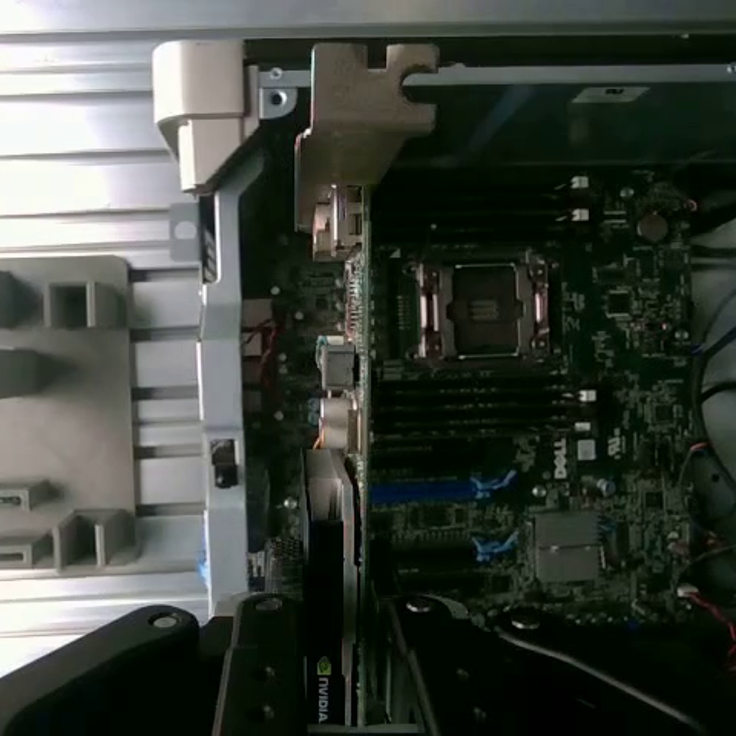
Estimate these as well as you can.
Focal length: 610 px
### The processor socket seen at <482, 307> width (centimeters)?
Looks like 8.3 cm.

